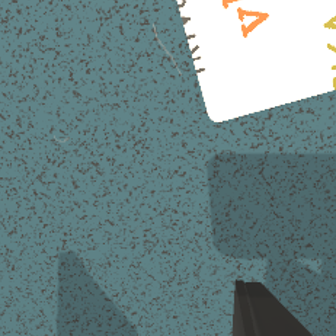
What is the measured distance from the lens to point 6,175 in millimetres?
187

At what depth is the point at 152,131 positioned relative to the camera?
0.182 metres

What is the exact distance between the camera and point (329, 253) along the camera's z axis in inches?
7.98

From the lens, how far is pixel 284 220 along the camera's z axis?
0.197 m

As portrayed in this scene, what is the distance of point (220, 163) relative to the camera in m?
0.188

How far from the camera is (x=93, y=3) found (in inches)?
6.54

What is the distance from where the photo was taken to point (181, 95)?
0.178 meters

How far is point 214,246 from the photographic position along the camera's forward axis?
0.200m
